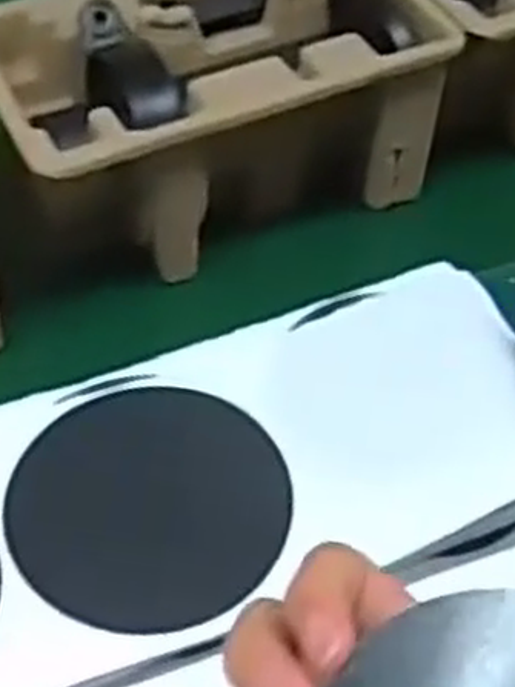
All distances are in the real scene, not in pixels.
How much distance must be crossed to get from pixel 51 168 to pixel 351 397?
186 mm

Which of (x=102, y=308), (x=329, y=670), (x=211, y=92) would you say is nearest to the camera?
(x=329, y=670)

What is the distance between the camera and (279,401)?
0.415 metres

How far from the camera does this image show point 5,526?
0.384 meters

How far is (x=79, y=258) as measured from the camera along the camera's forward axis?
606 millimetres

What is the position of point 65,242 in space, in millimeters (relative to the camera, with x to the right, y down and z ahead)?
(-99, -53, 594)

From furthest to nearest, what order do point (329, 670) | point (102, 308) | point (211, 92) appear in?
point (102, 308)
point (211, 92)
point (329, 670)

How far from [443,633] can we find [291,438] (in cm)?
15.6

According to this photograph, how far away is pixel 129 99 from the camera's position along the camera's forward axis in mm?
557

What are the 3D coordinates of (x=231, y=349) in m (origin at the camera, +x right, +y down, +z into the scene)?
(-0.010, 0.002, 0.435)

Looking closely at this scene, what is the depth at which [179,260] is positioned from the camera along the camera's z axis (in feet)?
1.973

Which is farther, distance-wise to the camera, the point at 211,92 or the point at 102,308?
the point at 102,308

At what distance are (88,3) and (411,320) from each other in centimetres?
28.0

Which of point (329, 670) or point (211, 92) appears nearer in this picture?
point (329, 670)

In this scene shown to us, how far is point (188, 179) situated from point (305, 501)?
0.739 ft

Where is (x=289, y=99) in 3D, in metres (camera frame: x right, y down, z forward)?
(0.015, -0.115, 0.540)

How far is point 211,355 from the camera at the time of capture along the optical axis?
433mm

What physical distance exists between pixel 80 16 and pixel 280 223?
0.508 feet

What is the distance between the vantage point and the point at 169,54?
607mm

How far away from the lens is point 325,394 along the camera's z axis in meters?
0.416

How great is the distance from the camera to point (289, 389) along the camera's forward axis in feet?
1.370

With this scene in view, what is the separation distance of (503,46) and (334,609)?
431mm
